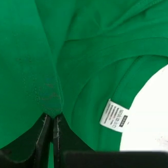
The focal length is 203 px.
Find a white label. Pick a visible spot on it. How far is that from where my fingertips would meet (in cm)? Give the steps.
Where the fingertips would meet: pixel (52, 116), depth ≈ 14.9 cm
White label: pixel (114, 114), depth ≈ 21.9 cm
Ahead = object depth − fingertip depth = 21.9 − 14.9 = 7.0 cm
Right of the fingertips ≈ 6.3 cm
Down from the fingertips ≈ 0.6 cm
Total distance = √(ahead² + right² + down²) = √(7.0² + 6.3² + 0.6²) = 9.4 cm
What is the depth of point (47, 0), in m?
0.213
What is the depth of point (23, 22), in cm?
21.1
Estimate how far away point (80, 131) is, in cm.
23.1
